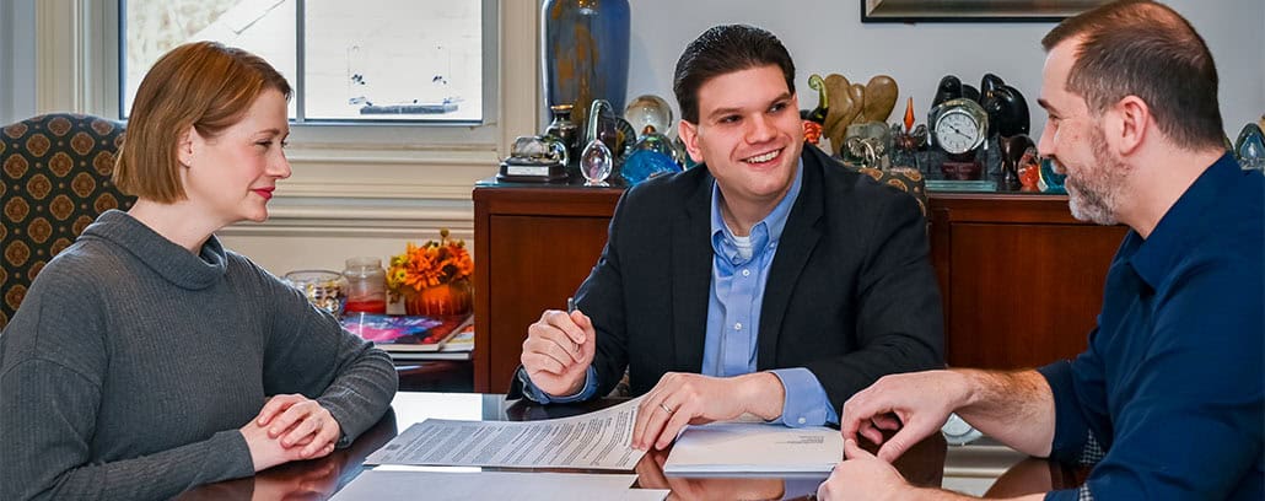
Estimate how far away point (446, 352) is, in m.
3.736
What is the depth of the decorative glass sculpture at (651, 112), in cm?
385.9
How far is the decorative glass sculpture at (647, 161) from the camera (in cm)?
358.2
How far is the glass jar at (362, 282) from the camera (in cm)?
420.7
